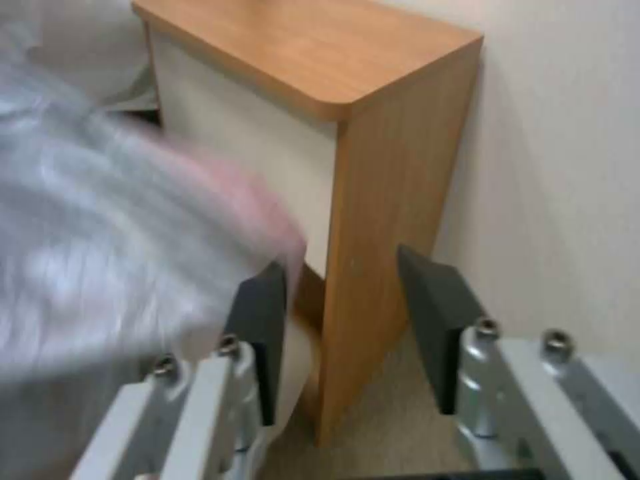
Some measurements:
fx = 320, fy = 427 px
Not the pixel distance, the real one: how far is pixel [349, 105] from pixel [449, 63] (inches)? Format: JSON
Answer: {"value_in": 8.6}
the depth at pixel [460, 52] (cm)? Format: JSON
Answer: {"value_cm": 43.6}
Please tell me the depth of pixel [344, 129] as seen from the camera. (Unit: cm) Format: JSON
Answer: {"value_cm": 29.8}
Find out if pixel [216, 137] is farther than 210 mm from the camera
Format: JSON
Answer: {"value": true}
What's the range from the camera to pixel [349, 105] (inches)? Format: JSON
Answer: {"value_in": 11.0}
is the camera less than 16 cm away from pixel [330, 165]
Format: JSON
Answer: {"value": false}
